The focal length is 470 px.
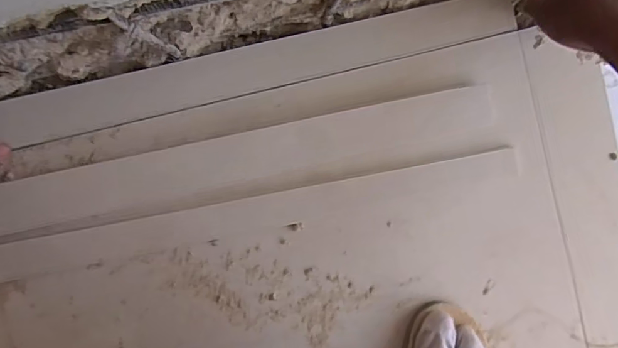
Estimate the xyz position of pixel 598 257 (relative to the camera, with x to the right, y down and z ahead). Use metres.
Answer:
(0.331, 0.094, 0.576)

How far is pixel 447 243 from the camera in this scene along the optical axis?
54.0 cm

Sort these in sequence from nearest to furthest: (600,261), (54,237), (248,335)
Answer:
(54,237), (248,335), (600,261)

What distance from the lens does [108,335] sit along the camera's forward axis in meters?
0.488

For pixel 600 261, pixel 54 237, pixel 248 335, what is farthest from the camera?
pixel 600 261

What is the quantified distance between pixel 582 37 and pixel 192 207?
0.400 m

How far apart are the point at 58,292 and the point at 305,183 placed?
27.7cm

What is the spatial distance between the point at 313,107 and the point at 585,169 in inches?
12.84

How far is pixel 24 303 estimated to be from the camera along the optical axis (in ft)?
1.554

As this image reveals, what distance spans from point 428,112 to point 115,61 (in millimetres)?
332

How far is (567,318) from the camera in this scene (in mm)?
577

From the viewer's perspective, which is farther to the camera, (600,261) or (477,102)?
(600,261)

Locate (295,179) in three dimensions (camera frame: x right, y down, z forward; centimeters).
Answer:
(-1.5, 0.5, 50.2)

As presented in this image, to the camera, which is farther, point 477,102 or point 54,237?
point 477,102

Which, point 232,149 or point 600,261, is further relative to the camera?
point 600,261

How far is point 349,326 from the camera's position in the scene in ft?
1.742

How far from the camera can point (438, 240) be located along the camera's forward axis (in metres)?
0.537

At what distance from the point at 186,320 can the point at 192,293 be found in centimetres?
2.9

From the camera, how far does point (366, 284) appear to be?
530 mm

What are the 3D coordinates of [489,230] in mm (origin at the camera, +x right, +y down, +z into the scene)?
(200, 61, 546)

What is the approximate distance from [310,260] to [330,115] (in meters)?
0.155

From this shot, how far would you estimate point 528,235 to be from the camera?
1.833ft

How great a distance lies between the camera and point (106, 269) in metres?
0.481
